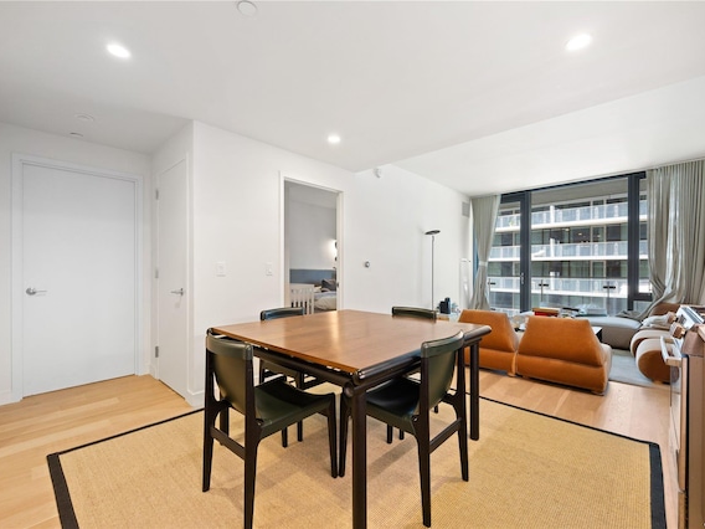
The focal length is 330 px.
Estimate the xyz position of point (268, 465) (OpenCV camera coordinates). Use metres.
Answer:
(-0.49, 1.18, 1.92)

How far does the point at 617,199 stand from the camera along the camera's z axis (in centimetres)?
563

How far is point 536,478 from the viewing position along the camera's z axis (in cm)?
178

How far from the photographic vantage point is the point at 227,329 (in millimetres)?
1975

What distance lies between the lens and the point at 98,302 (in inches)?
131

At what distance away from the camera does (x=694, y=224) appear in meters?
4.71

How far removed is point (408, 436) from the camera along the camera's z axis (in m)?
2.25

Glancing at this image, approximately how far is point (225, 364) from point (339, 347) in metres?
0.54

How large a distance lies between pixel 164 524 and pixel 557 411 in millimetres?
2745

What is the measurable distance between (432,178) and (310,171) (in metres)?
2.77

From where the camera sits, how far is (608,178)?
565 centimetres

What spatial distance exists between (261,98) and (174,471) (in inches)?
99.5

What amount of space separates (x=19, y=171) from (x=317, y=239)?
452 cm

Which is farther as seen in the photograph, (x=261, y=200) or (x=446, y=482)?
(x=261, y=200)

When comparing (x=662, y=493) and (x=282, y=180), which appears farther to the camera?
(x=282, y=180)

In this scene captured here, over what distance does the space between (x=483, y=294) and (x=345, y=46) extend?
6108mm

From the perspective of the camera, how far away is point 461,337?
1628 millimetres

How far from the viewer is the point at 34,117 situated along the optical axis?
8.94 feet

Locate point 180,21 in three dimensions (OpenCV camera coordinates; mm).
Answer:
(-888, -1253, 1684)

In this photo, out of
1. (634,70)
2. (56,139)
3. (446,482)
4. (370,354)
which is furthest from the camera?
(56,139)

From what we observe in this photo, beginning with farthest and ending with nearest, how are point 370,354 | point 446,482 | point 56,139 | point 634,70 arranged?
point 56,139, point 634,70, point 446,482, point 370,354

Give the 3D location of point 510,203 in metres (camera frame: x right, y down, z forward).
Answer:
(3.28, -1.27, 6.78)
